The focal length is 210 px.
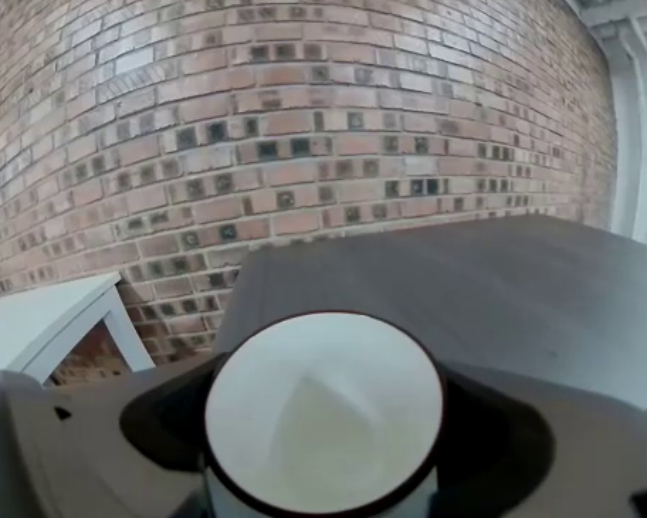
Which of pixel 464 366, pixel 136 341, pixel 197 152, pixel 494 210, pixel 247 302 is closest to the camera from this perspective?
pixel 464 366

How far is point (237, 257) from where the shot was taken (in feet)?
1.732

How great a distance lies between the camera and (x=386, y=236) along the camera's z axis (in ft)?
1.746

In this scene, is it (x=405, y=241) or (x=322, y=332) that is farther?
(x=405, y=241)

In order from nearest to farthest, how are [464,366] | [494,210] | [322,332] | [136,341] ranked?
[322,332]
[464,366]
[136,341]
[494,210]

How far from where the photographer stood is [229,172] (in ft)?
1.500

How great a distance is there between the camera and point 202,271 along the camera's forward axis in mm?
518

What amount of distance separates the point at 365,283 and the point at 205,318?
1.617ft

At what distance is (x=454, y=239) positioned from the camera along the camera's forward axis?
46.5 centimetres

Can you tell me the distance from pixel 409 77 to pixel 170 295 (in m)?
0.893

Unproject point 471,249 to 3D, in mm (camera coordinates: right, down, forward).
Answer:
(314, -21, 399)

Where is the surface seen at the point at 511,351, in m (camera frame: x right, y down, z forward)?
(0.176, 0.087, 0.152)

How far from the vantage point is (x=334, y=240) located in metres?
0.538

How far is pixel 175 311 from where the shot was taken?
21.08 inches

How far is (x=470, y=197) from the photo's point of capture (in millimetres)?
616

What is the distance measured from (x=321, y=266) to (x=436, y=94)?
0.597 meters

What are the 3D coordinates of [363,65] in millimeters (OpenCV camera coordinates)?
(102, -491, 427)

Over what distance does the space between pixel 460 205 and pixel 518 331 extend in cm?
56.5

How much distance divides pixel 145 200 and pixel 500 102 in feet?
3.764

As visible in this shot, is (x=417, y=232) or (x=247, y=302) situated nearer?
(x=247, y=302)

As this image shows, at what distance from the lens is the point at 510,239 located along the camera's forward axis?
1.422ft

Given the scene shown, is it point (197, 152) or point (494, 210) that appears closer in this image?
point (197, 152)

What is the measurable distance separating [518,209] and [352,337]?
1017mm
